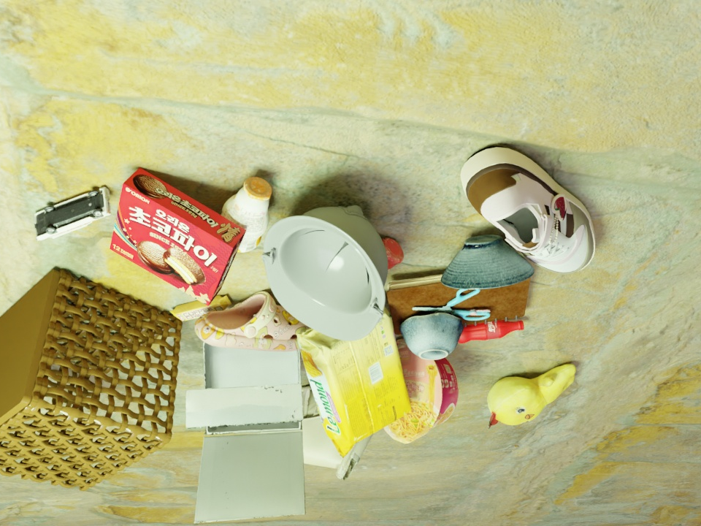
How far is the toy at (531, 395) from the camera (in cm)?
136.1
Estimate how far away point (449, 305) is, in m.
1.071
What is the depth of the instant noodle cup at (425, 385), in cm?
121.9
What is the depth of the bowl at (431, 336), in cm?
111.3
